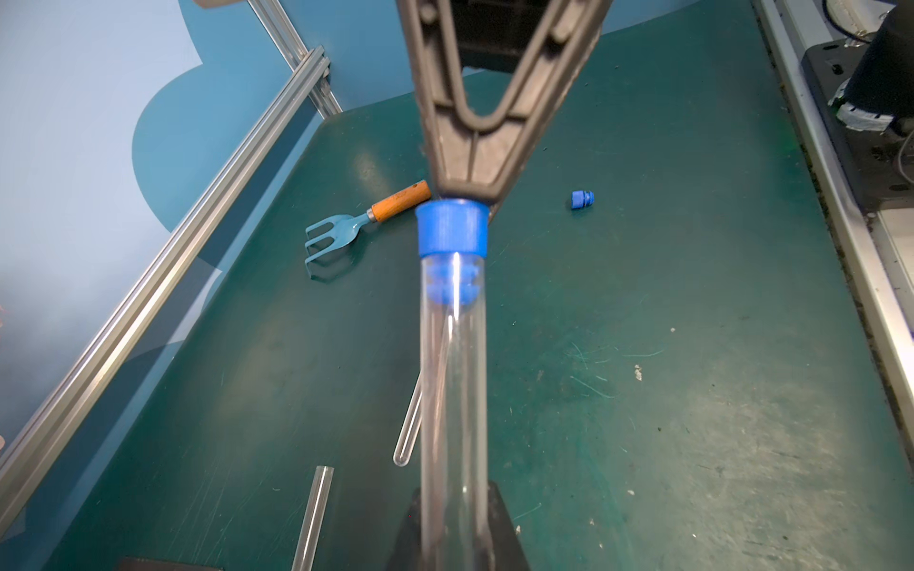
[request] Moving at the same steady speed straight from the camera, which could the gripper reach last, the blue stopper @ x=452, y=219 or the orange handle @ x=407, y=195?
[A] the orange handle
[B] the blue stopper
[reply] A
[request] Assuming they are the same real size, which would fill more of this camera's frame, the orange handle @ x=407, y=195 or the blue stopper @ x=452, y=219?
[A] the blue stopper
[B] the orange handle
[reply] A
